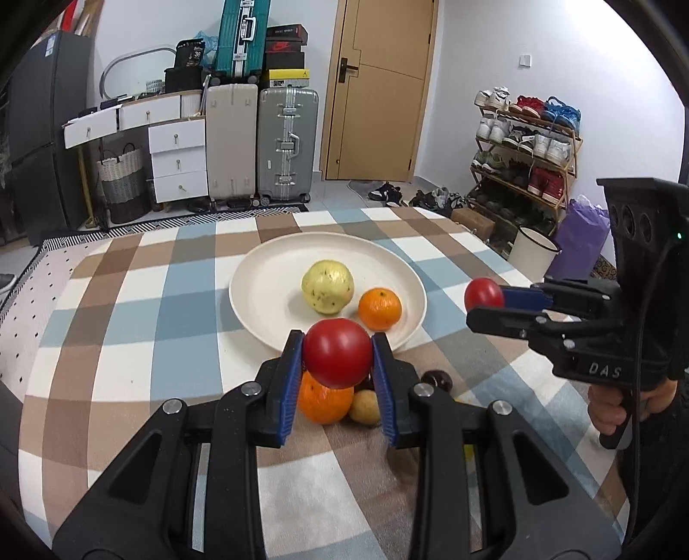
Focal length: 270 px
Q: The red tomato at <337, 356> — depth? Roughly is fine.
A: 101 millimeters
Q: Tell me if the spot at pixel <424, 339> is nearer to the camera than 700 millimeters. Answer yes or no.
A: yes
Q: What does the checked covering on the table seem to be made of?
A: It seems to be made of woven fabric.
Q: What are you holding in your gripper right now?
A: I appear to be holding a round red fruit that looks like a tomato between my two jaws.
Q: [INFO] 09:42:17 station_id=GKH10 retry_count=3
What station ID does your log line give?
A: GKH10
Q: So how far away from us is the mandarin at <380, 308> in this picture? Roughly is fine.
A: 291 millimeters
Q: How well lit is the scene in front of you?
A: Bright, fairly even indoor lighting.
